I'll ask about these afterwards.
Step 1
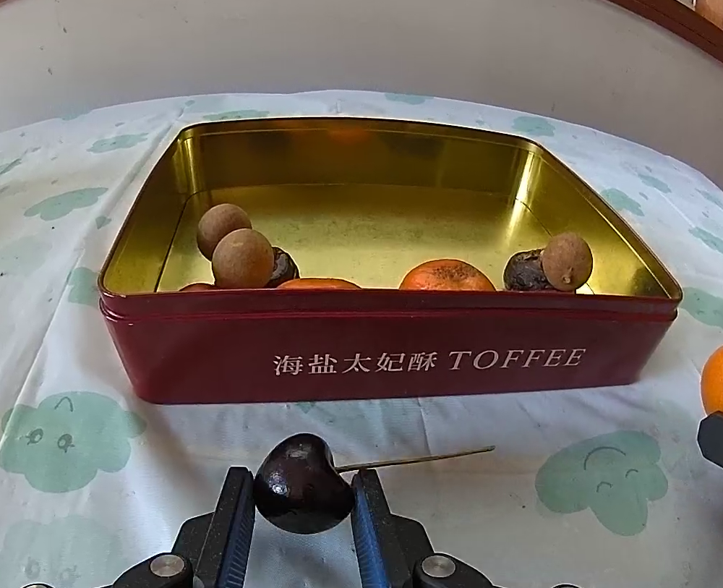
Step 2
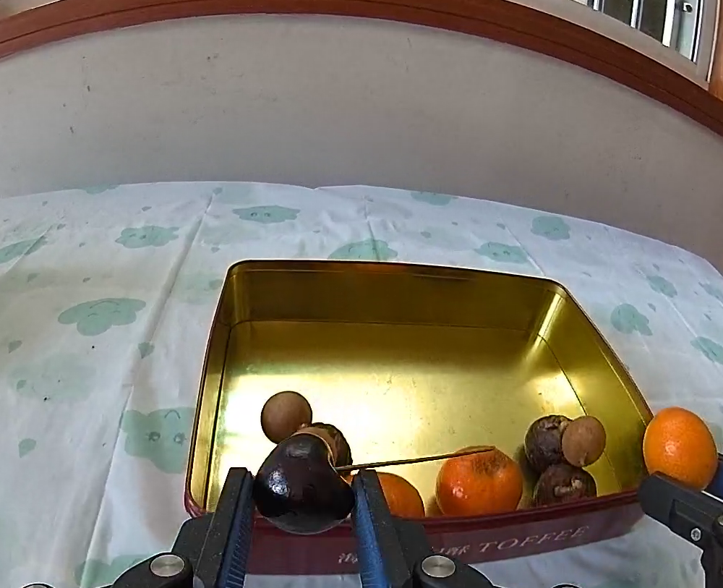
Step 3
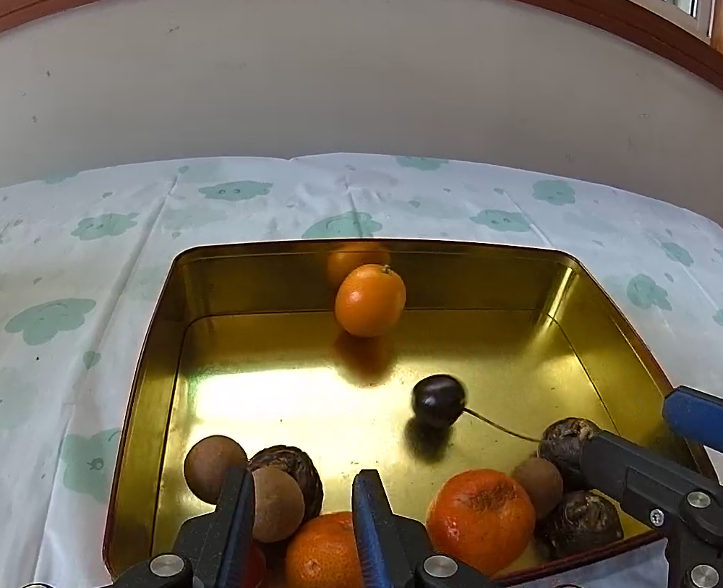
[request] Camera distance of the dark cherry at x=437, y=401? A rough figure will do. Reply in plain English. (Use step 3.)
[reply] Maybe 8 inches.
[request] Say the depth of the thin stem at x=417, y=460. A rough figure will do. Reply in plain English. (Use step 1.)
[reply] 6 inches from the camera.
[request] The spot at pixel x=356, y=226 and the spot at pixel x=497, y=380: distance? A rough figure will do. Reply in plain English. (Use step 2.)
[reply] Around 9 inches, point to point.
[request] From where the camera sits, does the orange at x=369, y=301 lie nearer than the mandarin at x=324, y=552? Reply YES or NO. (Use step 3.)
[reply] NO.
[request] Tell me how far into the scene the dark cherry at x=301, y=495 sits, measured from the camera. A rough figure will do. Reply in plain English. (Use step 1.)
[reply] I'd say 4 inches.
